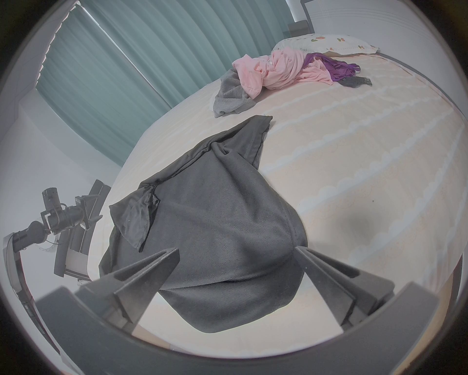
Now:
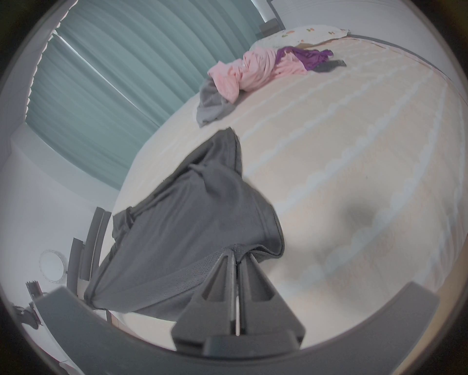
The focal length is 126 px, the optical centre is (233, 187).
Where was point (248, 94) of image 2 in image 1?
[270, 93]
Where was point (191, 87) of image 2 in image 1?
[209, 74]
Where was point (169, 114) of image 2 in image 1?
[183, 97]
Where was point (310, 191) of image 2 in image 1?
[320, 203]
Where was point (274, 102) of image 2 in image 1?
[296, 107]
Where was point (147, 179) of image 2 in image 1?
[153, 160]
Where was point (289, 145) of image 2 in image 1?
[307, 154]
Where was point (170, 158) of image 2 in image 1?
[180, 143]
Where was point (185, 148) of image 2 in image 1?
[198, 135]
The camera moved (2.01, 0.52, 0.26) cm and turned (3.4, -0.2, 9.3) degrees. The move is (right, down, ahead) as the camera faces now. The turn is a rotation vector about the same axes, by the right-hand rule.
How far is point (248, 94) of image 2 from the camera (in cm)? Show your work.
Match in image 1: (270, 93)
Lens distortion: too large to triangulate
Depth by eye ≈ 32.6 cm
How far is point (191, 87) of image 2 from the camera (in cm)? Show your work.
Match in image 1: (209, 74)
Lens distortion: too large to triangulate
Depth by eye ≈ 113.7 cm
